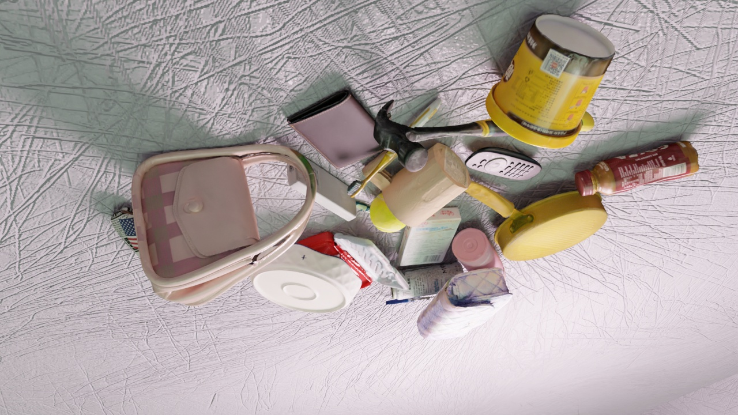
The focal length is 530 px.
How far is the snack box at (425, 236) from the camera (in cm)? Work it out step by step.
Opposite edges: (397, 265), (458, 208)
True size ≈ 15.1 cm
Size in the image = √((458 - 397)² + (265 - 208)²) = 83 px
Depth = focal length × true size / size in the image = 530 × 15.1 / 83 = 96.4 cm
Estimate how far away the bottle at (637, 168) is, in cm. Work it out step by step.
Opposite edges: (575, 184), (697, 154)
True size ≈ 20.0 cm
Size in the image = √((697 - 575)² + (184 - 154)²) = 126 px
Depth = focal length × true size / size in the image = 530 × 20.0 / 126 = 84.1 cm
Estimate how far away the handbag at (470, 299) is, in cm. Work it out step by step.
Opposite edges: (422, 337), (502, 269)
True size ≈ 19.6 cm
Size in the image = √((502 - 422)² + (337 - 269)²) = 105 px
Depth = focal length × true size / size in the image = 530 × 19.6 / 105 = 98.9 cm
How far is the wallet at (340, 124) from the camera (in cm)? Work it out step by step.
Opposite edges: (310, 144), (370, 114)
True size ≈ 9.0 cm
Size in the image = √((370 - 310)² + (144 - 114)²) = 67 px
Depth = focal length × true size / size in the image = 530 × 9.0 / 67 = 71.2 cm
